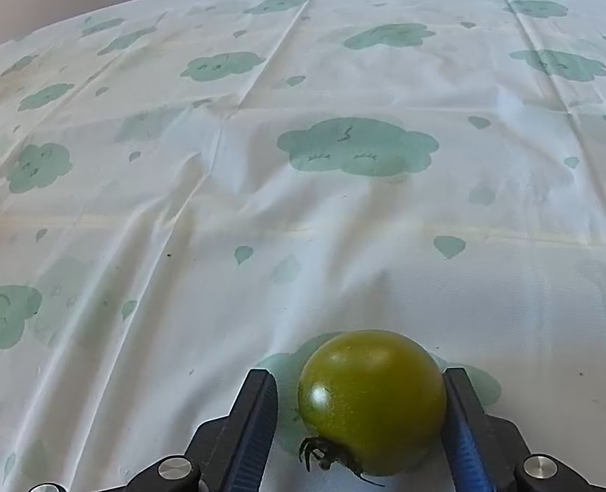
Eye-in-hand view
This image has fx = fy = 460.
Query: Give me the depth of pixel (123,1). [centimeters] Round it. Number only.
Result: 75
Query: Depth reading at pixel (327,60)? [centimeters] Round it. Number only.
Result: 28
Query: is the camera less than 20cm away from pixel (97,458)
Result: Yes
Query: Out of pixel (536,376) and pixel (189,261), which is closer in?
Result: pixel (536,376)
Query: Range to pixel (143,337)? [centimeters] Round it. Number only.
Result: 15
